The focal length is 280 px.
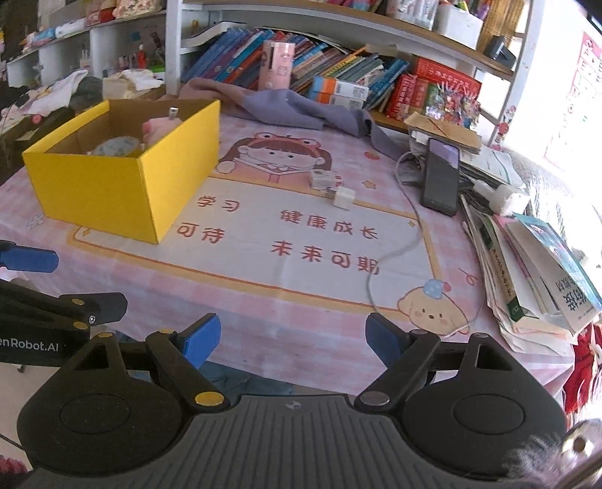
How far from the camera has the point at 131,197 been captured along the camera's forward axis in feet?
0.855

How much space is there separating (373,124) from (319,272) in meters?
0.447

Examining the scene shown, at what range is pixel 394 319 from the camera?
11.26 inches

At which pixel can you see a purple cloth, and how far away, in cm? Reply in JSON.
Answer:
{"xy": [286, 109], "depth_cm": 59.2}

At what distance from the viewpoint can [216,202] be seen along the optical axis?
0.382 m

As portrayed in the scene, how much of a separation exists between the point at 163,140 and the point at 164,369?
26.7 cm

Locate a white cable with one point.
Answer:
[419, 231]

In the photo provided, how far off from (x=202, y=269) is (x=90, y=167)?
0.576ft

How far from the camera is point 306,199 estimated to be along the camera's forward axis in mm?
414

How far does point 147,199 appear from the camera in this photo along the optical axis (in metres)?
0.262

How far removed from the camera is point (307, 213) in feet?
1.286

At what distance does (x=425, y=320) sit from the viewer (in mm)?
289

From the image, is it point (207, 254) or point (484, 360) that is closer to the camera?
point (484, 360)

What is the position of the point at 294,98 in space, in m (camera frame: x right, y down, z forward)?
(0.006, -0.362, 0.600)

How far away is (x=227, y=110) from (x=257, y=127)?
0.117 meters

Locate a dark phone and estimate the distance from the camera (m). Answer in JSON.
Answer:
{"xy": [441, 177], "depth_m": 0.464}

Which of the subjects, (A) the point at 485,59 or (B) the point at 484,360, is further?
(A) the point at 485,59

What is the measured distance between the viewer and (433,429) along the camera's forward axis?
0.043m

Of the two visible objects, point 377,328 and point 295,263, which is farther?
point 295,263

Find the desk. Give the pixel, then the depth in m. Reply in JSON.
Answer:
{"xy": [263, 324], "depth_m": 0.269}

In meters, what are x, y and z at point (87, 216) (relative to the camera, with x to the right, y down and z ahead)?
(-0.265, -0.045, 0.292)
